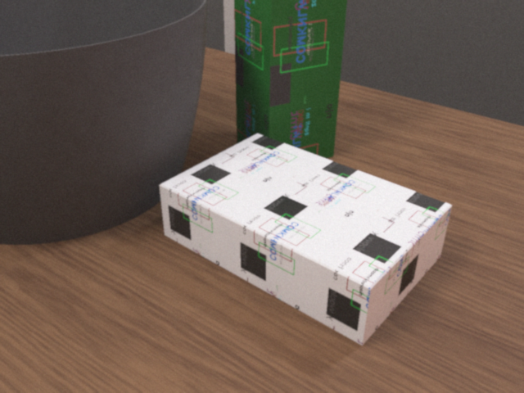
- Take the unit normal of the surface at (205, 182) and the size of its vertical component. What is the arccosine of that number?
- roughly 0°
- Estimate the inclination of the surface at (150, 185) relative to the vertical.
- roughly 16°
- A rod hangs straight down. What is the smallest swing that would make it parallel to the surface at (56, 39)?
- roughly 11°
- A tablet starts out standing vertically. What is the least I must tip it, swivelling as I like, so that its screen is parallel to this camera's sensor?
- roughly 32°
